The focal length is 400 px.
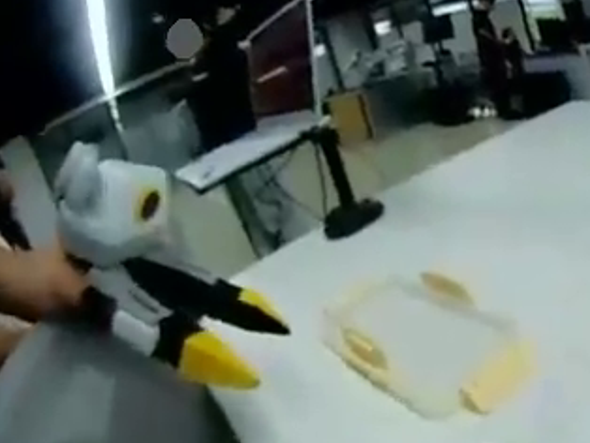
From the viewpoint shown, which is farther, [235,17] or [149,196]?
[235,17]

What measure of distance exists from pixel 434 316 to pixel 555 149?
513 mm

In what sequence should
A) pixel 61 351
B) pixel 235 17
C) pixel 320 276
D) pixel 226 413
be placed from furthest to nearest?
pixel 235 17 > pixel 320 276 > pixel 226 413 > pixel 61 351

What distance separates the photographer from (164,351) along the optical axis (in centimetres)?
22.6

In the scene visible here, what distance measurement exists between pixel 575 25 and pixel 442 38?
154.7 centimetres

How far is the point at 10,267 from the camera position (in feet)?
0.826

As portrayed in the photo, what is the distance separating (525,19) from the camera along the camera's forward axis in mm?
3468

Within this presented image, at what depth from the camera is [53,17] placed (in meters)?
2.897

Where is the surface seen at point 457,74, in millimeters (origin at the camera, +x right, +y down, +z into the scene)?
(1838, -1791, 4191)

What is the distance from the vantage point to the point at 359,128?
180.47 inches

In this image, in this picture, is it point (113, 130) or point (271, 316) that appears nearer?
point (271, 316)

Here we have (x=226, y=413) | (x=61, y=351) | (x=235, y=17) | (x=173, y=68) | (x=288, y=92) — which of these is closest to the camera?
(x=61, y=351)

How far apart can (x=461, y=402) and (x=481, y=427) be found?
0.088 feet

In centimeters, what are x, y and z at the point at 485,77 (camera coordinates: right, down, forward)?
(197.9, -161.2, 374.5)

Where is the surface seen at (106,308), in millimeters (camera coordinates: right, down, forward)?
(-122, 52, 231)

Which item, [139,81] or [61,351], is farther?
[139,81]

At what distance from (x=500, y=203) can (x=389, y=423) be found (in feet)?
1.224

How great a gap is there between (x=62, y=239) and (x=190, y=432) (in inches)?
7.24

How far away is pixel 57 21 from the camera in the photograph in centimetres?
299.6

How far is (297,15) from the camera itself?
660 mm

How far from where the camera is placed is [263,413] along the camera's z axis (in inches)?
11.71

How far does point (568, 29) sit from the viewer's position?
3.133 meters

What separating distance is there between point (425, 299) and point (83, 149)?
32.2 centimetres
